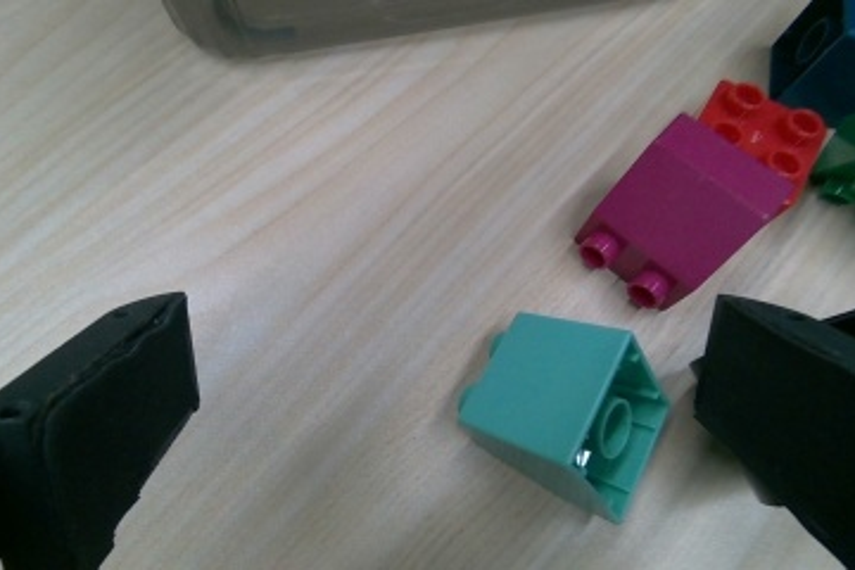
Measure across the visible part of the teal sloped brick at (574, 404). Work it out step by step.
True size ≈ 4.3 cm
Endpoints: (488, 361), (653, 444)
Size in the image = √((653 - 488)² + (444 - 361)²) = 185 px
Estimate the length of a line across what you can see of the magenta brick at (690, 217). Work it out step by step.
True size ≈ 3.2 cm
Endpoints: (634, 161), (728, 256)
Size in the image = √((728 - 634)² + (256 - 161)²) = 134 px
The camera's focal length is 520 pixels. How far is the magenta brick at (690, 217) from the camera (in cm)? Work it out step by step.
Depth = focal length · true size / size in the image = 520 · 3.2 / 134 = 12.4 cm
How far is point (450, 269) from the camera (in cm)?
14.6
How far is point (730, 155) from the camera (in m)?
0.124
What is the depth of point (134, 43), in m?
0.176
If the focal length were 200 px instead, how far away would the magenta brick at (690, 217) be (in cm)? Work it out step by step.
Depth = focal length · true size / size in the image = 200 · 3.2 / 134 = 4.8 cm
